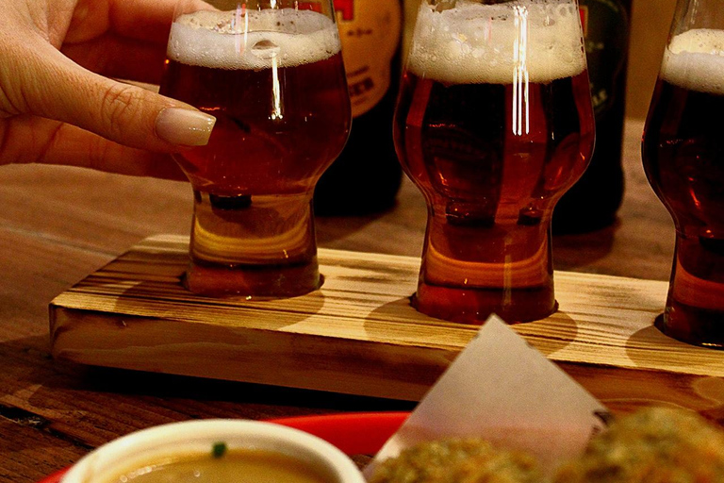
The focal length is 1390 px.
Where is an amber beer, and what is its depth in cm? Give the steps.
Pixel: (257, 144)
Edge pixels: (255, 294), (260, 11)
Apparent span = √((260 − 255)² + (294 − 11)²) = 283 px
Real span ≈ 11.5 cm
Depth = focal length × real span ÷ apparent span = 1390 × 11.5 ÷ 283 = 56.5 cm
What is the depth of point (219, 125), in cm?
55.3
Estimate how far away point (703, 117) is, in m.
0.506
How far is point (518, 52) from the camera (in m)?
0.525
